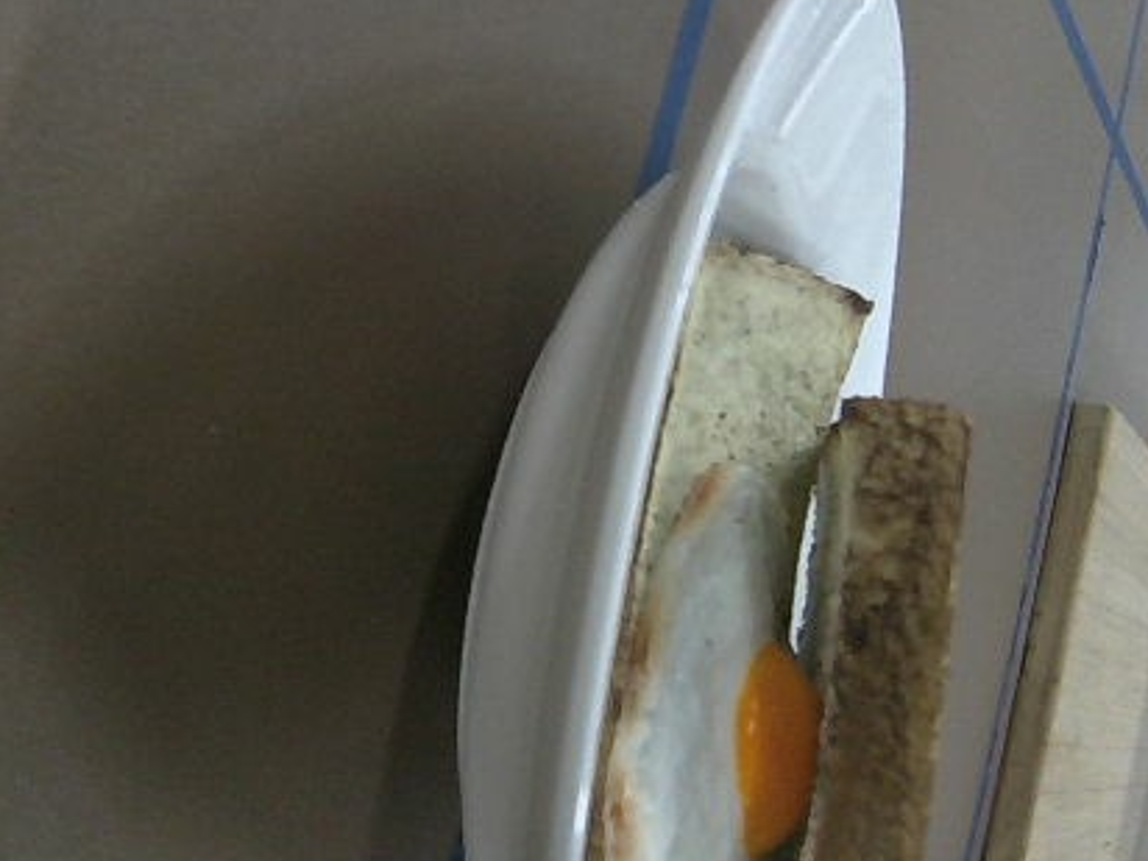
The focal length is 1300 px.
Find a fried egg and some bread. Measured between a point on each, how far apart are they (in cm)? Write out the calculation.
Fried egg: pixel (720, 723), depth ~ 17.8 cm
Bread: pixel (867, 519), depth ~ 19.5 cm
Gap in the image plane ~ 3.6 cm
Depth gap = 19.5 - 17.8 = 1.7 cm
Straight-line distance = sqrt(gap in the image plane**2 + depth gap**2) = sqrt(3.6**2 + 1.7**2) = 4.0 cm
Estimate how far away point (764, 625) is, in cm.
18.8
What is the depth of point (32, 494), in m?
0.179
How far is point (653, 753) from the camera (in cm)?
16.9
